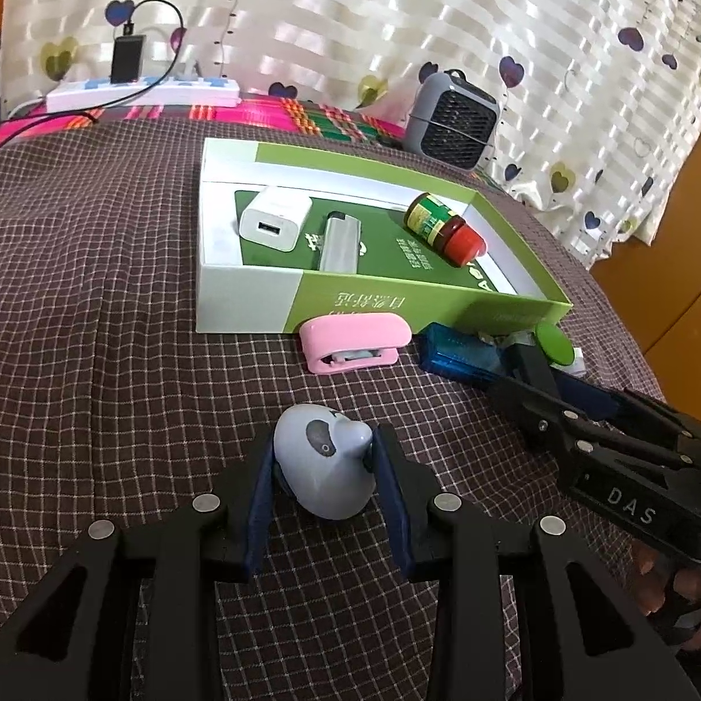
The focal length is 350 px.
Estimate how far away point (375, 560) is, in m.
0.106
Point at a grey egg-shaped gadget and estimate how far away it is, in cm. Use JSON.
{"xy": [324, 459], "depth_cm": 10.5}
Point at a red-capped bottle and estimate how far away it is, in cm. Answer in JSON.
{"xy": [445, 229], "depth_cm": 22.7}
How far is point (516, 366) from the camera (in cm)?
17.3
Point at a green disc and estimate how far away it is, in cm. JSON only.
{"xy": [554, 344], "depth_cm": 18.0}
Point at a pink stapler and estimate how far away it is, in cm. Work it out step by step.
Position in the image: (353, 341)
Endpoints: (352, 313), (360, 369)
Span in pixels = sqrt((360 - 352)**2 + (369 - 313)**2) = 57 px
Real span ~ 2.5 cm
Distance = focal length * real span / span in pixels = 350 * 2.5 / 57 = 15.4 cm
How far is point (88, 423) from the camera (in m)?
0.104
